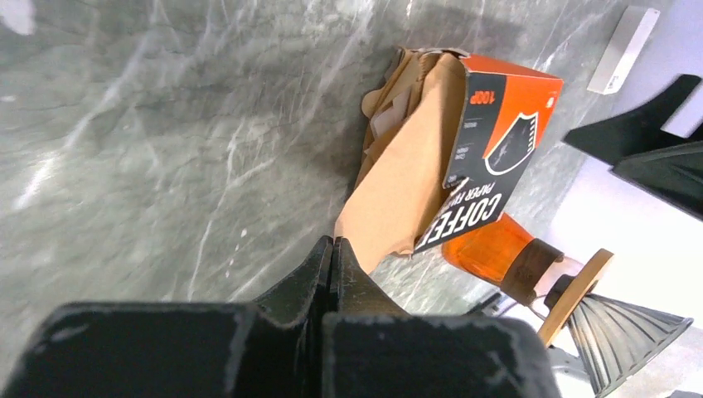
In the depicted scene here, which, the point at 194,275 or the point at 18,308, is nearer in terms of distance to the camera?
the point at 18,308

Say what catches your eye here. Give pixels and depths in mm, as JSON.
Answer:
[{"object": "coffee filter", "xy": [404, 192], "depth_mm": 214}]

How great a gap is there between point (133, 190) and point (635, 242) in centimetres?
85.4

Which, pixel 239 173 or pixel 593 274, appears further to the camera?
pixel 593 274

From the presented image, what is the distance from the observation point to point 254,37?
16.1 centimetres

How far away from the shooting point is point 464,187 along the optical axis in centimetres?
24.6

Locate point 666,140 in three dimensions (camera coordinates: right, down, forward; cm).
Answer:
(29.5, -5.7, 33.0)

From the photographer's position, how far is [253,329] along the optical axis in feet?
0.12

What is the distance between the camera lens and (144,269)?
0.18 meters

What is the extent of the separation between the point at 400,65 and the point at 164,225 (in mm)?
155

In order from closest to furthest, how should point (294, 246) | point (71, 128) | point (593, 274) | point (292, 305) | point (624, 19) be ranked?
1. point (292, 305)
2. point (71, 128)
3. point (294, 246)
4. point (593, 274)
5. point (624, 19)

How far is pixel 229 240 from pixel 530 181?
0.46 m

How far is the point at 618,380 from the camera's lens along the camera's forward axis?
0.29 metres

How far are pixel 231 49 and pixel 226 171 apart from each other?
6.0cm

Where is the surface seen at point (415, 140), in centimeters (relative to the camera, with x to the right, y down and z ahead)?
(3.7, -3.5, 20.6)

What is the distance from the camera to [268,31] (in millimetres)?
163

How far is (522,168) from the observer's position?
30.1 centimetres

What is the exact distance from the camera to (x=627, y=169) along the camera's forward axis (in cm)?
27.0
